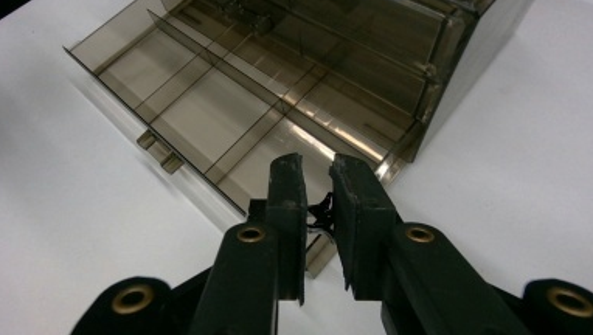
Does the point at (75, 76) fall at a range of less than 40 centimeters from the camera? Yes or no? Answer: yes
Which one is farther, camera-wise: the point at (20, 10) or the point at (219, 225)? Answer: point at (20, 10)
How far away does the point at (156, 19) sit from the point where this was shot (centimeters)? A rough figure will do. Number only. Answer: 26
